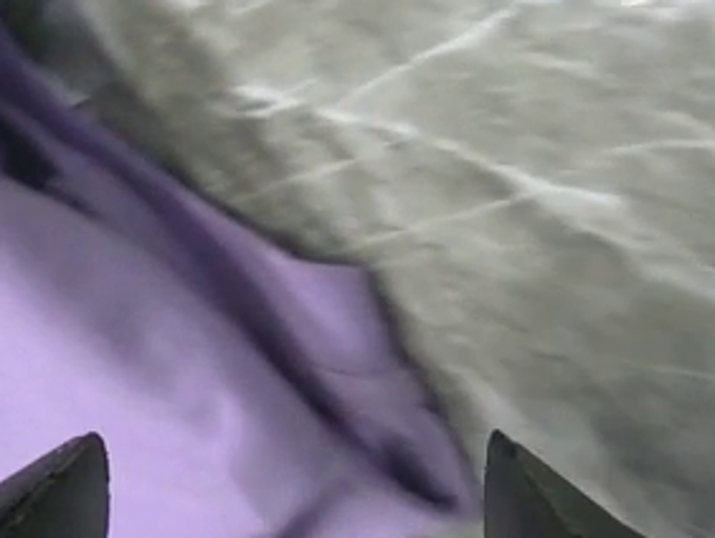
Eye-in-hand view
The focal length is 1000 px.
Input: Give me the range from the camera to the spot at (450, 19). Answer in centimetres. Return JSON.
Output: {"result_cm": 15.3}
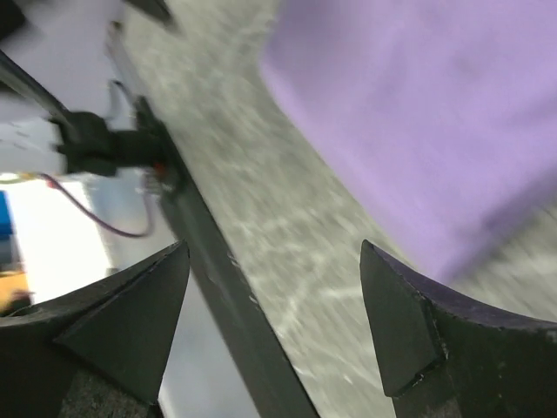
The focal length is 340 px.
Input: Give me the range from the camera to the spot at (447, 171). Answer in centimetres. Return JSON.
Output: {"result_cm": 20.1}
